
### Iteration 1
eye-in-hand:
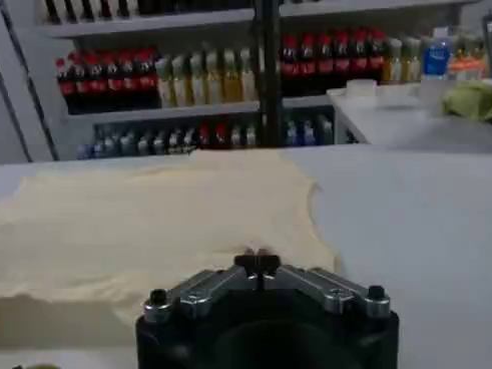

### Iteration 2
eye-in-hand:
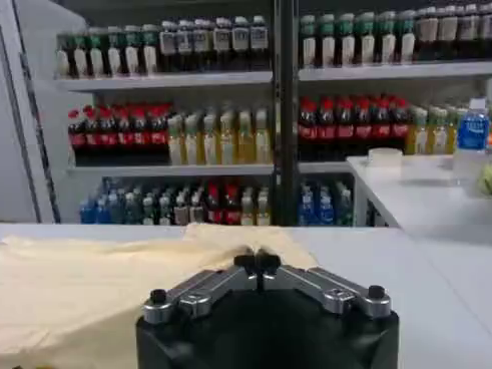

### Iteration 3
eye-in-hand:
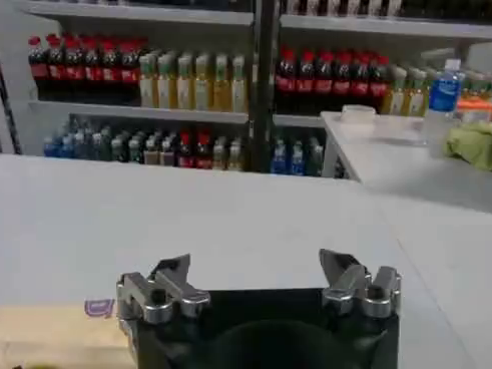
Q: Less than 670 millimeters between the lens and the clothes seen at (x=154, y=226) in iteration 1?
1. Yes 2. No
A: 1
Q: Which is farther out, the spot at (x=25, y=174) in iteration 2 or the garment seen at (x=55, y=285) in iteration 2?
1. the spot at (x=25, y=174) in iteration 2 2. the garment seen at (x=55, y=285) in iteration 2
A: 1
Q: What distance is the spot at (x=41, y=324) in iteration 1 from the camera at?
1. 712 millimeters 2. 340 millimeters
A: 2
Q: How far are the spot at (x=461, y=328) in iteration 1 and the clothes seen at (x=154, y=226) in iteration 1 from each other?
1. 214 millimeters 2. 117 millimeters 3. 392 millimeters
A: 3
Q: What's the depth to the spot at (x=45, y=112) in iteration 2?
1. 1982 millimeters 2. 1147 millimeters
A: 1
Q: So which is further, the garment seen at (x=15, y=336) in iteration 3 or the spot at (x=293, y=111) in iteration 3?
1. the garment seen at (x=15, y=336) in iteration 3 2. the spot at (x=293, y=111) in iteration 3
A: 2
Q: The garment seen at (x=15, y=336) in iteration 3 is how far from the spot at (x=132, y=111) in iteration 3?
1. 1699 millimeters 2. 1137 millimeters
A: 2
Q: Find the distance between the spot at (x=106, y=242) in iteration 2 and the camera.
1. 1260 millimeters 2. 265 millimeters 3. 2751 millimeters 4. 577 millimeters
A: 4
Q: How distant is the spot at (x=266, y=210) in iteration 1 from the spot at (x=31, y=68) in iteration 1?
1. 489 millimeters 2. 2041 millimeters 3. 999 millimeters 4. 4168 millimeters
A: 2
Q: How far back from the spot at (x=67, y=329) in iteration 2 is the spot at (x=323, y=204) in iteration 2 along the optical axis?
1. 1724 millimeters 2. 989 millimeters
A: 2
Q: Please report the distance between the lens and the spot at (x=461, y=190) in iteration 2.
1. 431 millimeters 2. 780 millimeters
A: 2
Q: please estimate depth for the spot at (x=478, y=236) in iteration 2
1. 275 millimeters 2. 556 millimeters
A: 2
